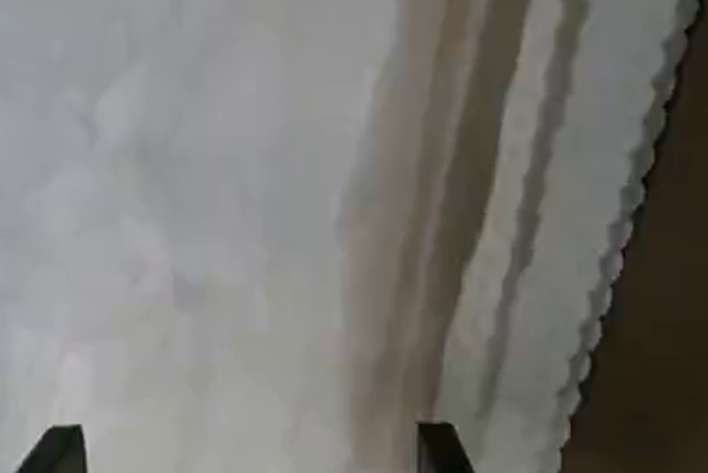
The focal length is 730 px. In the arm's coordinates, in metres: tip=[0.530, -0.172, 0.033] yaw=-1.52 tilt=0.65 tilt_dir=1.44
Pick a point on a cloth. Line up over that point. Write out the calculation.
Cloth: pixel (221, 36)
Where the gripper would land: (335, 406)
Gap right in the picture ≈ -0.036 m
Gap up in the picture ≈ 0.096 m
Picture right, in the arm's axes = (cos(yaw), sin(yaw)) = (cos(-1.52), sin(-1.52)) = (0.051, -0.999)
Picture up, in the arm's axes = (-sin(yaw), cos(yaw)) = (0.999, 0.051)
Move = gap right · picture right + gap up · picture up = -0.036 · (0.051, -0.999) + 0.096 · (0.999, 0.051) = (0.094, 0.041) m
New position = tip + move = (0.530, -0.172) + (0.094, 0.041) = (0.624, -0.131) m
Distance to move = √(0.094² + 0.041²) = 0.103 m
Lined up to begin with (within 0.02 m)? 0.103 ≥ 0.02, so no
